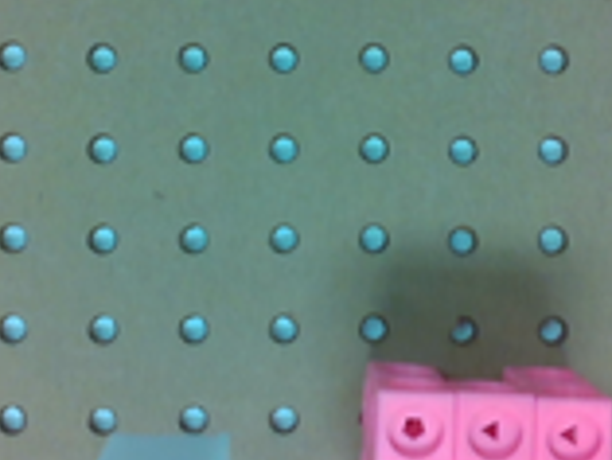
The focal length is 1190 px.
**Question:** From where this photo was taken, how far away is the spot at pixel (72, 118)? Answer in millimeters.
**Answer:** 330 millimeters.

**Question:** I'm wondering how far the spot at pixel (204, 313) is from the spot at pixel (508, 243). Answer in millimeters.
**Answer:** 87 millimeters.

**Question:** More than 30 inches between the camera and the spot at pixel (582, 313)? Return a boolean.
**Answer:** False

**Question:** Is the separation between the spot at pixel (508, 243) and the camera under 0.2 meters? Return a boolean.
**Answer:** False

